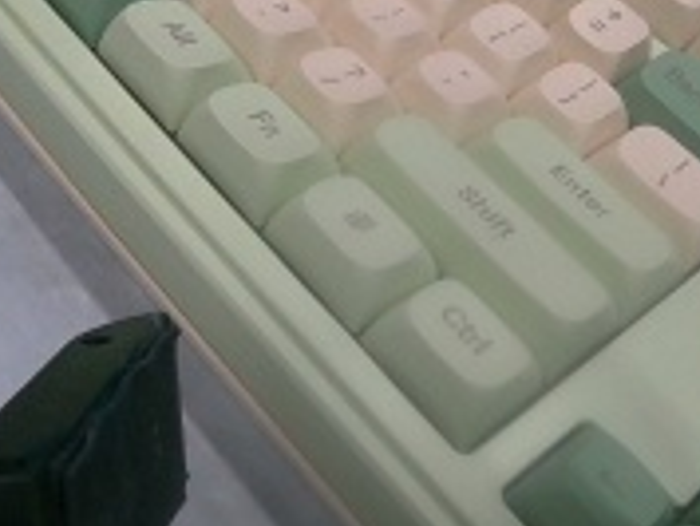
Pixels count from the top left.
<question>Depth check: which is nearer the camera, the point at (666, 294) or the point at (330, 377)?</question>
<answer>Going with the point at (330, 377).</answer>
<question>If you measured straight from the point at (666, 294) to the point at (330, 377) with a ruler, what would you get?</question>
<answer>About 2.4 in.</answer>
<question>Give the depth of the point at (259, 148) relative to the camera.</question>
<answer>The point at (259, 148) sits about 5.4 in away.</answer>
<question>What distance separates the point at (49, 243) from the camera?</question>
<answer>It's roughly 6.0 in from the lens.</answer>
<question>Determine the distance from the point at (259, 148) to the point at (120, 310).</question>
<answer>roughly 1.5 in</answer>
